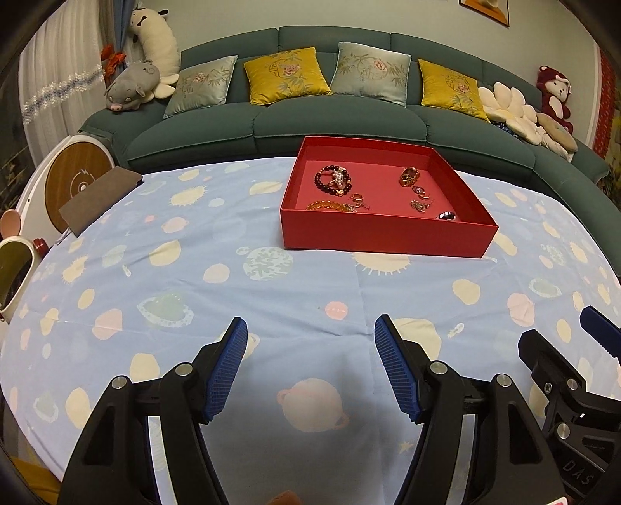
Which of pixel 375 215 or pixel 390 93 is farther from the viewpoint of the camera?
pixel 390 93

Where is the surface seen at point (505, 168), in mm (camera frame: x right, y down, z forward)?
(911, -438, 798)

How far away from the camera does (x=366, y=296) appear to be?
211 millimetres

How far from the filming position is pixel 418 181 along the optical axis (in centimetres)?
36.6

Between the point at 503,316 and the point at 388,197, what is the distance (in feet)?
0.735

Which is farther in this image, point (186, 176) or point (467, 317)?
point (186, 176)

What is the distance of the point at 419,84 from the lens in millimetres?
1004

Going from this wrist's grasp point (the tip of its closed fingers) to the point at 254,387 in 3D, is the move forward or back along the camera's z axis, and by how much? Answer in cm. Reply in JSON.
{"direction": "forward", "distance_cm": 2.5}

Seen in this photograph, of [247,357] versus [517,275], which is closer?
[247,357]

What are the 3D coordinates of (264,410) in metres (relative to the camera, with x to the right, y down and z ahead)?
(-0.034, 0.105, 0.144)

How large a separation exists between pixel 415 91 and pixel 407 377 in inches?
58.39

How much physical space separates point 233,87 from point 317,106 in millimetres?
632

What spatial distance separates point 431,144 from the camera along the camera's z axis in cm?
81.2

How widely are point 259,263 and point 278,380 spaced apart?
4.80 inches

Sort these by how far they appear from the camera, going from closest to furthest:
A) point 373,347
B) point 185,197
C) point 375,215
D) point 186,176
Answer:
point 373,347, point 375,215, point 185,197, point 186,176

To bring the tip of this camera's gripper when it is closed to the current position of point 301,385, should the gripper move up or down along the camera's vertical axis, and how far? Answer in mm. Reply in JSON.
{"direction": "down", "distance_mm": 55}

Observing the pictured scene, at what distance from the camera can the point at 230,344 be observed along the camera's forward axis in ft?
0.306

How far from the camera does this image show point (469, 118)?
0.861m

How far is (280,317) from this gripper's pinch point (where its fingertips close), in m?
0.074

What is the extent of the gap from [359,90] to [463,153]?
0.625 m

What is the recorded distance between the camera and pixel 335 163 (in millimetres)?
404

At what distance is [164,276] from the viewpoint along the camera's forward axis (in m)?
0.231

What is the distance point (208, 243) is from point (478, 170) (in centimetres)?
113.5

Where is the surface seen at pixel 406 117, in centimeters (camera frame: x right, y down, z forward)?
(39.6, -60.1, 81.8)

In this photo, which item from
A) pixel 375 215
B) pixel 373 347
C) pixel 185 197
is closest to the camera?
pixel 373 347

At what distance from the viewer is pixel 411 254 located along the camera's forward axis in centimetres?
24.7

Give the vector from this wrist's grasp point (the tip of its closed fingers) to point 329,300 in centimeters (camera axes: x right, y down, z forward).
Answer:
(1.5, -0.1, 7.9)
